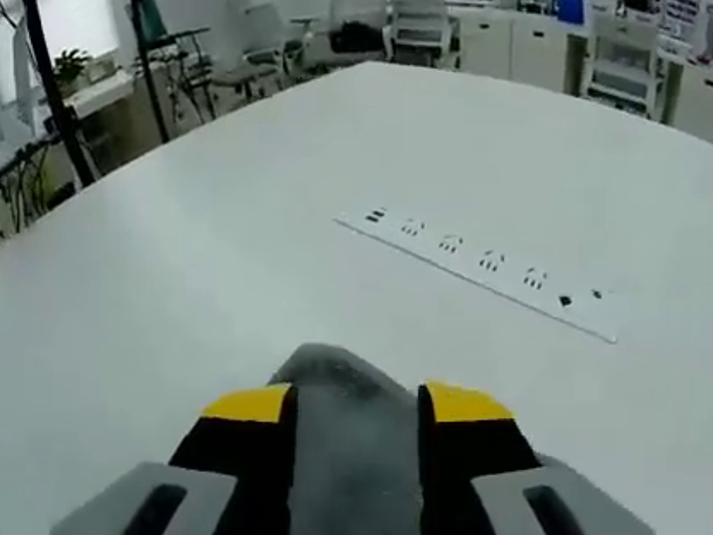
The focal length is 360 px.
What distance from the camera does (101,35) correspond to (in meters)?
2.72

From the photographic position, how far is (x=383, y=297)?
288mm

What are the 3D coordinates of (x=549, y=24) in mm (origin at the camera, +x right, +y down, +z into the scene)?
(1348, -1599, 1801)

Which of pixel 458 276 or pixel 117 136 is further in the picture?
pixel 117 136

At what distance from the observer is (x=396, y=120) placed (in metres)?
0.56

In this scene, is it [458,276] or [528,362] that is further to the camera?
[458,276]

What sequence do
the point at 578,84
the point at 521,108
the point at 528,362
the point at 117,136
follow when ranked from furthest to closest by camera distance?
the point at 117,136 > the point at 578,84 > the point at 521,108 > the point at 528,362

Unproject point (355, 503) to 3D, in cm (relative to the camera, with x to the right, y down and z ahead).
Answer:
(0.0, 12.7, 16.5)

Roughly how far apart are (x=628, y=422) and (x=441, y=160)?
1.213 feet

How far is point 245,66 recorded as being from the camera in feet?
8.61

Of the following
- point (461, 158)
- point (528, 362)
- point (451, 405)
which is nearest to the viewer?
point (451, 405)

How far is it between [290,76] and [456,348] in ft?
11.67

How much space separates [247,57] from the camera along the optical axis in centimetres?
260.3

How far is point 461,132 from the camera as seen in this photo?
50.2cm

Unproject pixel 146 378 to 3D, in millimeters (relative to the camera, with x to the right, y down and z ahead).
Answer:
(-162, 92, 241)

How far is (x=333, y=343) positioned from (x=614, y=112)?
721mm

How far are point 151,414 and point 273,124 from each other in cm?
52.9

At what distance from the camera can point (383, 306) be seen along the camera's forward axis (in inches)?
11.08

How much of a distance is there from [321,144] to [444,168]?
7.55 inches

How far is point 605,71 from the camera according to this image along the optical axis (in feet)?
5.20

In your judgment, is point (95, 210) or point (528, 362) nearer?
point (528, 362)

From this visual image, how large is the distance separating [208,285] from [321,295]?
0.355 ft

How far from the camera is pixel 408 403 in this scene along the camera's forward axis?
0.20 meters
